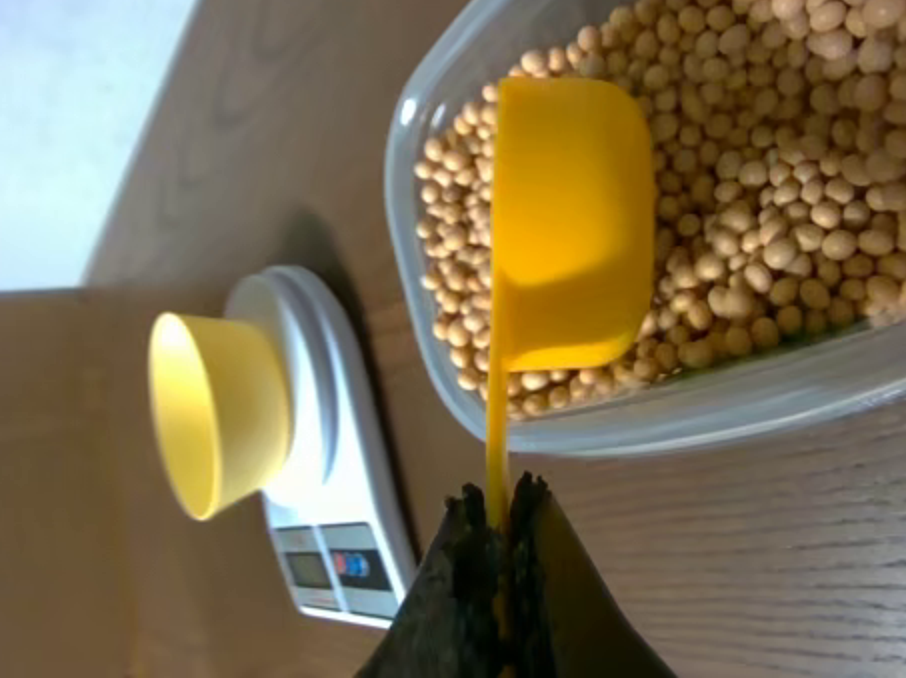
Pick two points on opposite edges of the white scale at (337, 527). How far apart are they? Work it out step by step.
Actual size ≈ 21.4 cm
Edges: (270, 268), (361, 623)
Size in pixels = √((361 - 270)² + (623 - 268)²) = 366 px
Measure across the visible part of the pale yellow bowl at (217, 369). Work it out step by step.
Actual size ≈ 10.0 cm
Edges: (211, 318), (231, 503)
Size in pixels = √((231 - 211)² + (503 - 318)²) = 186 px
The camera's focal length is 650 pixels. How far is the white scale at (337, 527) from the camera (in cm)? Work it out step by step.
Depth = focal length · actual size / size in pixels = 650 · 21.4 / 366 = 38.0 cm
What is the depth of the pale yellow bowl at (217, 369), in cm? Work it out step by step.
Depth = focal length · actual size / size in pixels = 650 · 10.0 / 186 = 34.9 cm
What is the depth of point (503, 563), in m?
0.073
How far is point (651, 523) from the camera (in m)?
0.232
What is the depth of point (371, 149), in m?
0.347
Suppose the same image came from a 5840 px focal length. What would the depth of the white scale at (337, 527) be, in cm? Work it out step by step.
Depth = focal length · actual size / size in pixels = 5840 · 21.4 / 366 = 341.5 cm
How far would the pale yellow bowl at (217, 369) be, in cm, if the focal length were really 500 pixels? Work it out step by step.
Depth = focal length · actual size / size in pixels = 500 · 10.0 / 186 = 26.9 cm
